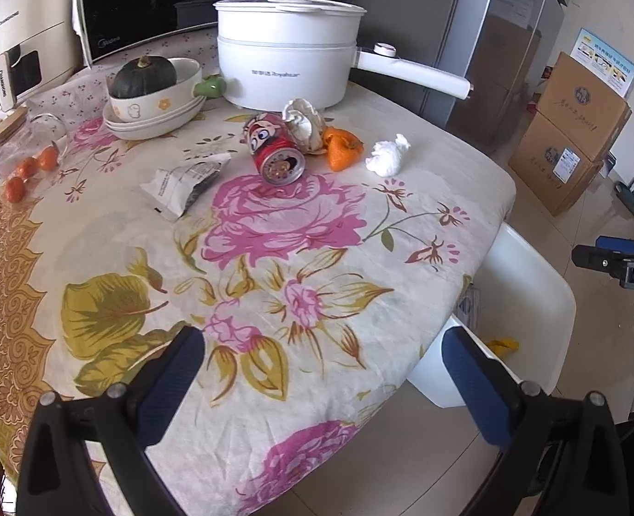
1. Tell me the distance from the camera to the surface at x=180, y=286.
22.1 cm
2. Could you check if the surface at x=209, y=81 is closer to the camera than 10 cm? (Y/N)
N
3. Roughly how far is the surface at x=278, y=218 from the surface at x=87, y=327 in the actual scene?
21.3 cm
4. From this vantage point, how far off is the surface at x=278, y=218?
27.1 cm
5. Check whether the surface at x=490, y=456 lies at a greater depth than the surface at x=87, y=327. (Y/N)
Y
6. What's farther from the viewpoint: the surface at x=94, y=221 or the surface at x=365, y=157?
the surface at x=365, y=157
7. I'd like to know the distance between the surface at x=490, y=456 and the surface at x=365, y=157.
62.5 cm
